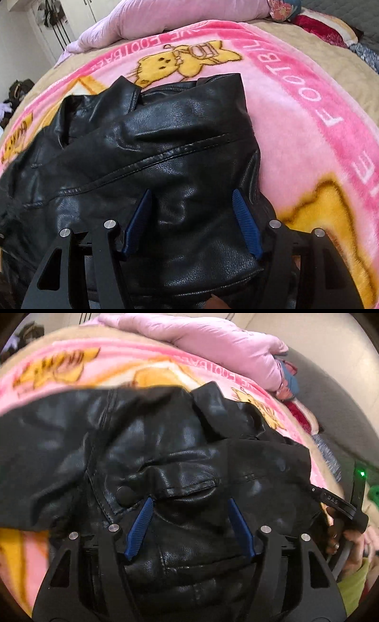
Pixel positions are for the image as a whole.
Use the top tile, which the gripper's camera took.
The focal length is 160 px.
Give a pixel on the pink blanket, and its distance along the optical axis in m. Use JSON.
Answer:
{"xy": [313, 124], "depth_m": 0.140}

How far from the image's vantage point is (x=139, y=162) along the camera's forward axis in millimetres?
119

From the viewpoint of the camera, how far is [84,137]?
5.81 inches

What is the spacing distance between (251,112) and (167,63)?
0.205 m

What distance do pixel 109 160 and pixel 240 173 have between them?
106mm

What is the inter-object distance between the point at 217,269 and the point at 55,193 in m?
0.179

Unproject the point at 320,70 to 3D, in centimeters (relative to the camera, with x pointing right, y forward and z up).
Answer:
(24.3, 19.9, 15.4)

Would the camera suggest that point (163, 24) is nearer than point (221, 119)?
No

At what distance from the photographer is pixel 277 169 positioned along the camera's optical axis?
127 millimetres

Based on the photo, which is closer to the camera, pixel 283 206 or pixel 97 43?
pixel 283 206

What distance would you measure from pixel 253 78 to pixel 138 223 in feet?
0.741

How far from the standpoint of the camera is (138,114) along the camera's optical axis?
0.439 feet

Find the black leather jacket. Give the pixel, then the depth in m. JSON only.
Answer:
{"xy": [167, 146], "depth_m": 0.118}

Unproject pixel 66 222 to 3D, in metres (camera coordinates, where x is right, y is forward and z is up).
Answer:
(-0.128, 0.123, -0.071)

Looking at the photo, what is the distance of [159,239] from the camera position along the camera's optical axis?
101 millimetres

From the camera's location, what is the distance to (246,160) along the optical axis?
12.1cm

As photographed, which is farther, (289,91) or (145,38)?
(145,38)

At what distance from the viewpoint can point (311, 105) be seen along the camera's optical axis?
0.157 metres

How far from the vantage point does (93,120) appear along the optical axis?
7.27 inches
